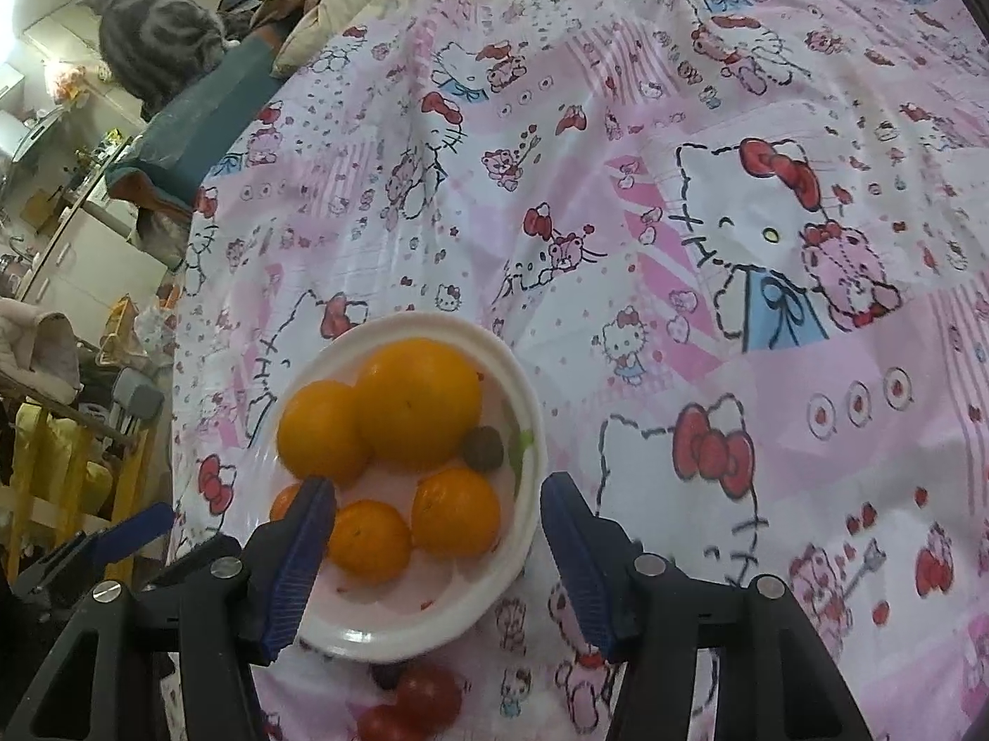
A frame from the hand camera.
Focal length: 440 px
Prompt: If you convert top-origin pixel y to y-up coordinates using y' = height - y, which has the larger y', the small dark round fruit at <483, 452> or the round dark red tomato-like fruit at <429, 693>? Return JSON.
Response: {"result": "the small dark round fruit"}

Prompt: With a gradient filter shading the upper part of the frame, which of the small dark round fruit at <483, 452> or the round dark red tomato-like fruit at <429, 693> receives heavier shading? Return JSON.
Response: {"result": "the small dark round fruit"}

